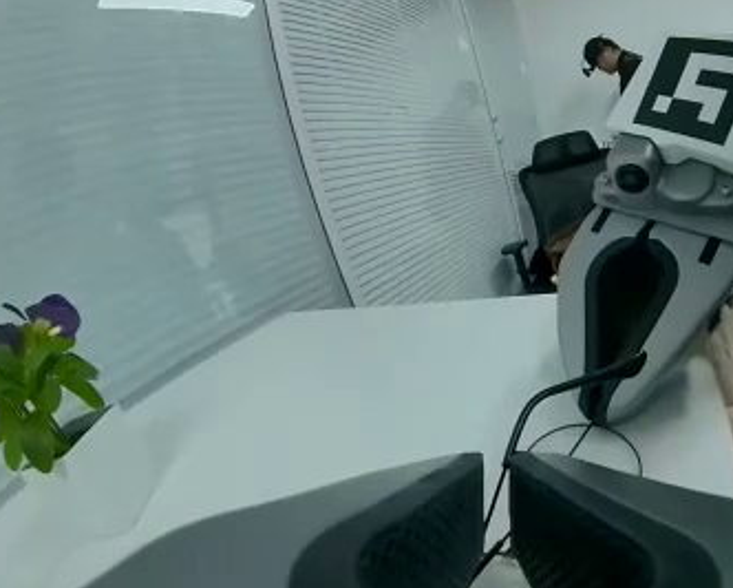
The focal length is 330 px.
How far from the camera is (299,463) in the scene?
210 millimetres

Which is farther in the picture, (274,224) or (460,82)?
(460,82)

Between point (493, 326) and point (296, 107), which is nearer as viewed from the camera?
point (493, 326)

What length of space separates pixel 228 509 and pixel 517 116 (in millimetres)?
2068

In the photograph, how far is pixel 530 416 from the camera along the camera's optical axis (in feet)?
0.52

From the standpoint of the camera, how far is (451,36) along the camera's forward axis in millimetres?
1152

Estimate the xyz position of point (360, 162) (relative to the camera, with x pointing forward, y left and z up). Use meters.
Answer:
(0.800, 0.025, 0.313)

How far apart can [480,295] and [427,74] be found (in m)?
0.81

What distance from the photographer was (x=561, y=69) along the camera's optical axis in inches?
74.73

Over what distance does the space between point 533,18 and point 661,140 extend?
9.532ft

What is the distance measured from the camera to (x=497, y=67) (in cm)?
148.6

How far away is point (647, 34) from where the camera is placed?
142.6cm

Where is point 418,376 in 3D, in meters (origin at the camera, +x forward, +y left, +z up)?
(0.253, -0.037, -0.064)

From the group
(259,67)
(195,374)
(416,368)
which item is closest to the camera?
(416,368)

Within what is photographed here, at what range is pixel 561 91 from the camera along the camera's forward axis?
76.81 inches

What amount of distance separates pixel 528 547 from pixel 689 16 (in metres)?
3.15

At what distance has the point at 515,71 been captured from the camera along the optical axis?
1.71m

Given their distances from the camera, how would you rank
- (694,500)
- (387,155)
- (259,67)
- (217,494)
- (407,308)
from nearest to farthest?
(694,500), (217,494), (407,308), (259,67), (387,155)

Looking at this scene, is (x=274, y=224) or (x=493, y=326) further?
(x=274, y=224)

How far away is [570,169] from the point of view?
1340 millimetres

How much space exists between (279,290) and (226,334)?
0.13 meters

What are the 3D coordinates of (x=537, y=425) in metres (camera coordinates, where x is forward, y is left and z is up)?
(0.151, -0.084, -0.071)

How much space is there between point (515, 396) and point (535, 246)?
61.65 inches
